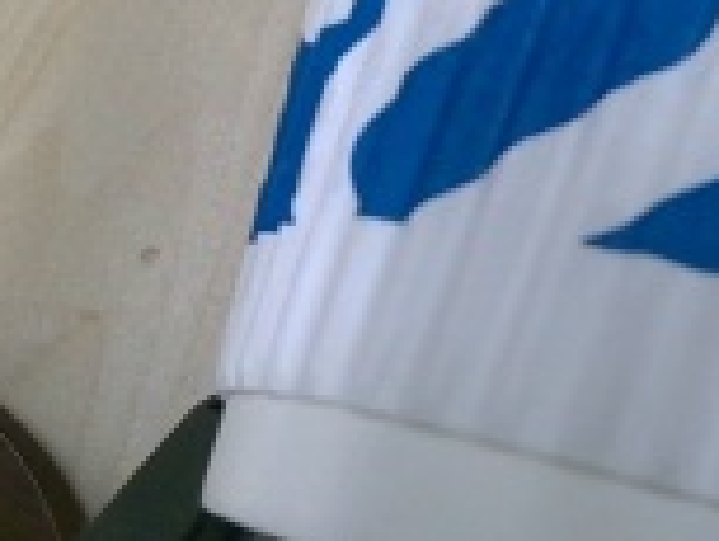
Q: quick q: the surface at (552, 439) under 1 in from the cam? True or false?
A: false
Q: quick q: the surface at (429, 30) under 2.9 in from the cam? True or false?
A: true
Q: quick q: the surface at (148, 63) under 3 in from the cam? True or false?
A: false
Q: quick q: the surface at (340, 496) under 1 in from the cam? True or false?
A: false
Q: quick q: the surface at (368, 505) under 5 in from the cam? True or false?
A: true
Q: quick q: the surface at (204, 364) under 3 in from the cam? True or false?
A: false
